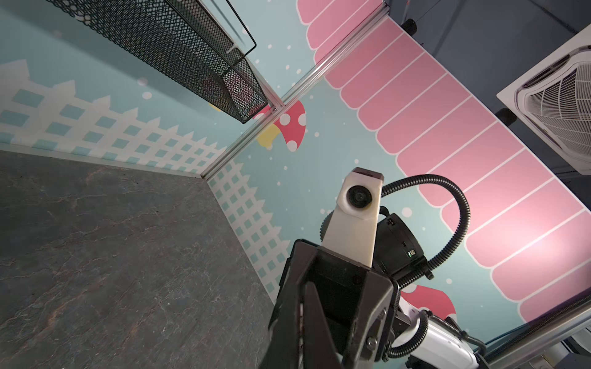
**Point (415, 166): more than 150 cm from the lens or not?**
no

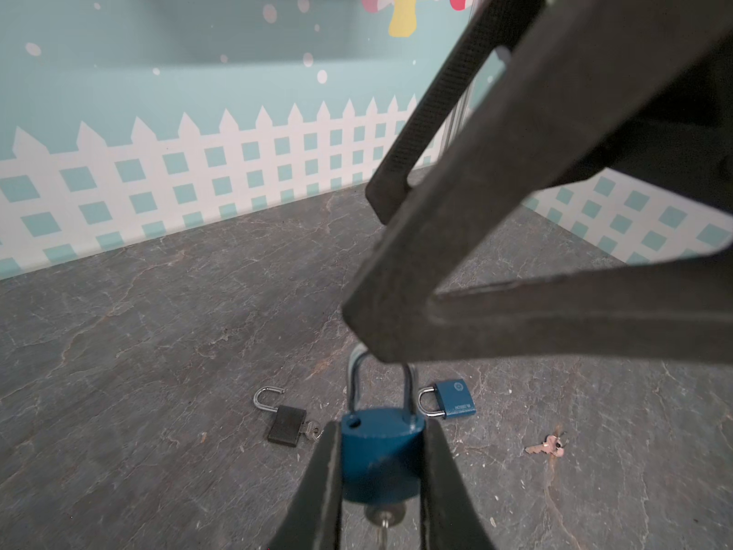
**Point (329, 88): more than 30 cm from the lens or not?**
yes

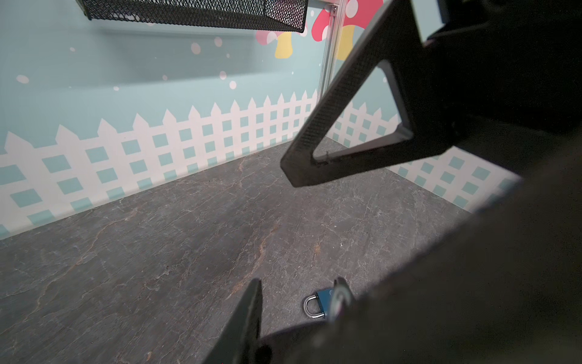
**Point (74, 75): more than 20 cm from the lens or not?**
yes

